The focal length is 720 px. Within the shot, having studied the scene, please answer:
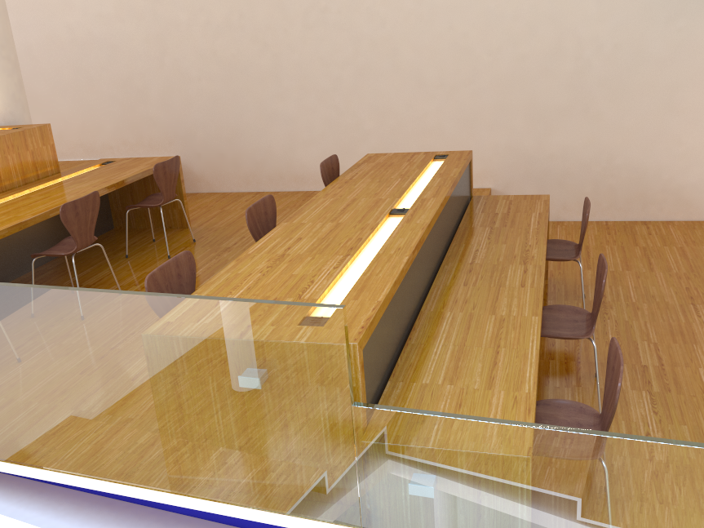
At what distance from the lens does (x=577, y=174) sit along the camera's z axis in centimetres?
637

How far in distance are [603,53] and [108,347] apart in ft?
16.4

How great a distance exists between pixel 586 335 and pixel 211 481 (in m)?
1.86

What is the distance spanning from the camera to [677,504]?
6.32ft

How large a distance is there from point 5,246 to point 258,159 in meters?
2.74

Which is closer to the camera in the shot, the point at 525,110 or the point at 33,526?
the point at 33,526

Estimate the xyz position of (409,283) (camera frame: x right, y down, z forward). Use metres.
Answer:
(0.24, 0.08, 3.07)

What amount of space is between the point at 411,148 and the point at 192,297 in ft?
15.4

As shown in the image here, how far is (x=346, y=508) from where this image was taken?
2.31 meters

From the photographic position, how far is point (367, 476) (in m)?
2.24

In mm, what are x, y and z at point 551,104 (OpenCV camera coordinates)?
(1685, -1354, 6238)

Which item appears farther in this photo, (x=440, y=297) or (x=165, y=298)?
(x=440, y=297)

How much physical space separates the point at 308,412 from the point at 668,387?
7.29 feet

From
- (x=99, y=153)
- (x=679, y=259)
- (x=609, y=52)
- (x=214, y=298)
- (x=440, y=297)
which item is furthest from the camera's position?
(x=99, y=153)

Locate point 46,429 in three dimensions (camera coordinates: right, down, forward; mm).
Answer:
(-1158, 627, 2684)

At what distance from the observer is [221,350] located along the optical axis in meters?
2.27

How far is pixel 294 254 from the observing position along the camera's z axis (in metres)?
3.15

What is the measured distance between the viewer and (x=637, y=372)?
12.5 ft

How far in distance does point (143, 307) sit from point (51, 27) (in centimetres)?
597

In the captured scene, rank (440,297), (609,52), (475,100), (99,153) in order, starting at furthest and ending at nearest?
(99,153), (475,100), (609,52), (440,297)

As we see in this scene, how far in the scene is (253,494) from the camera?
243 centimetres

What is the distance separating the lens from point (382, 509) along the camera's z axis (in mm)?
2265

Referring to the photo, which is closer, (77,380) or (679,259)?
(77,380)
